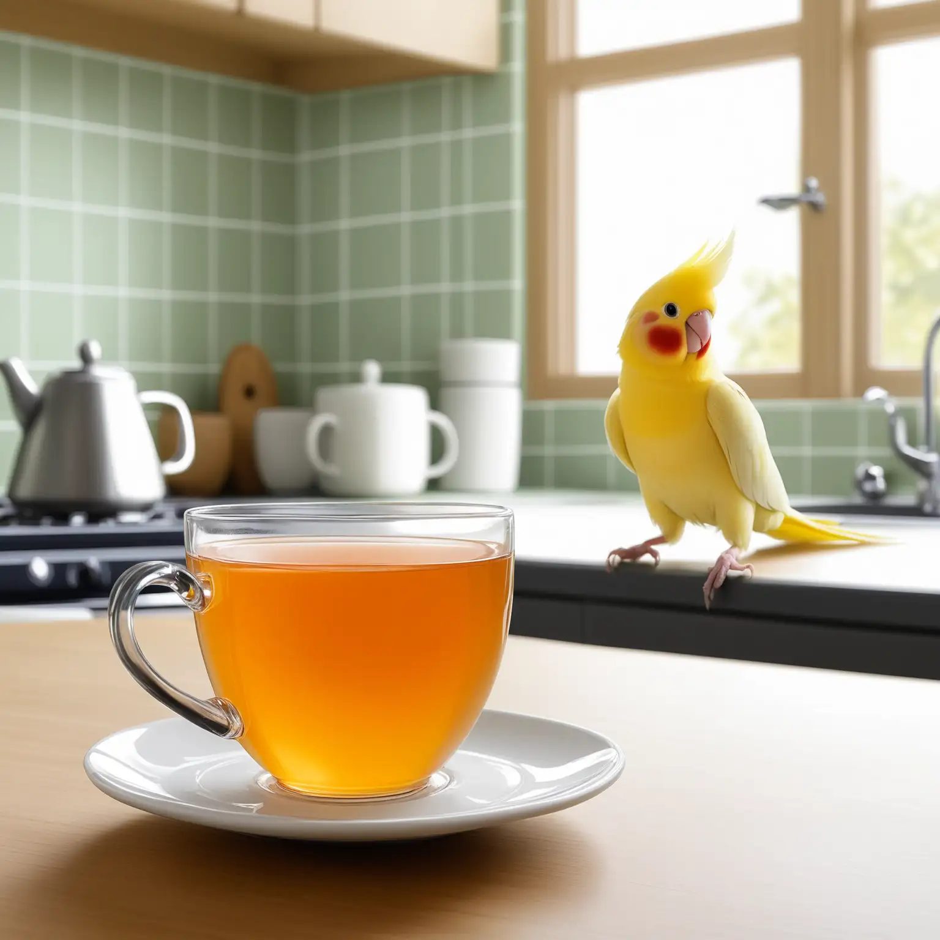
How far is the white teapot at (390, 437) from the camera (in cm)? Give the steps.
Opposite edges: (305, 434), (457, 434)
Physical size ≈ 28.3 cm
Apparent size = 457 - 305 = 152 px
Focal length ≈ 1350 px
Distance = focal length × physical size / apparent size = 1350 × 28.3 / 152 = 251.3 cm
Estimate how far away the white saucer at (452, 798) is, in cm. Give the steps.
Opposite edges: (87, 775), (625, 765)
Physical size ≈ 17.4 cm
Apparent size = √((625 - 87)² + (775 - 765)²) = 538 px
Distance = focal length × physical size / apparent size = 1350 × 17.4 / 538 = 43.7 cm
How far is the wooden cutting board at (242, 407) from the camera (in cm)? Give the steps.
Opposite edges: (247, 343), (247, 495)
Physical size ≈ 32.8 cm
Apparent size = 495 - 343 = 152 px
Distance = focal length × physical size / apparent size = 1350 × 32.8 / 152 = 291.3 cm
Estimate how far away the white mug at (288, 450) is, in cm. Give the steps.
Opposite edges: (284, 407), (284, 494)
Physical size ≈ 17.4 cm
Apparent size = 494 - 407 = 87 px
Distance = focal length × physical size / apparent size = 1350 × 17.4 / 87 = 270.0 cm
